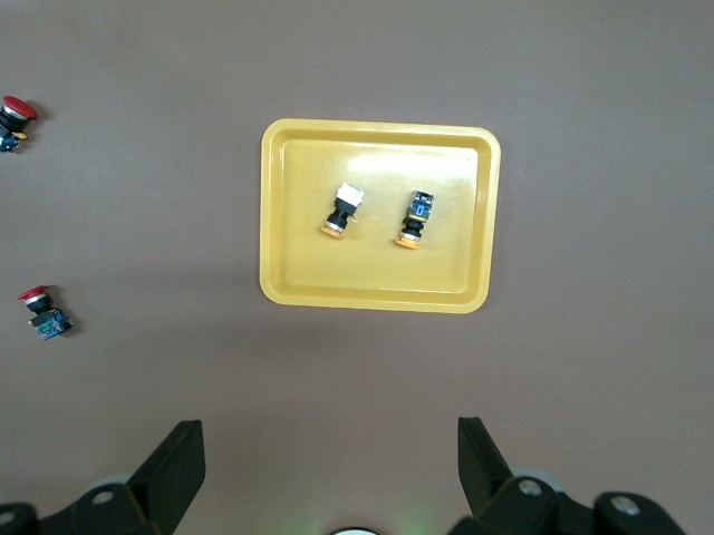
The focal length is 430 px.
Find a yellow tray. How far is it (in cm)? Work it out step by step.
Pixel: (379, 279)
Endpoints: (260, 210), (494, 222)
Size in pixels = sqrt((494 - 260)^2 + (222 - 210)^2) = 234 px
Physical size ≈ 33.5 cm
Depth = focal length * physical size / size in pixels = 430 * 33.5 / 234 = 61.6 cm
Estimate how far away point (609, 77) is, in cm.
60.1
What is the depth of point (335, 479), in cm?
70.5
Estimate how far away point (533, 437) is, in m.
0.68
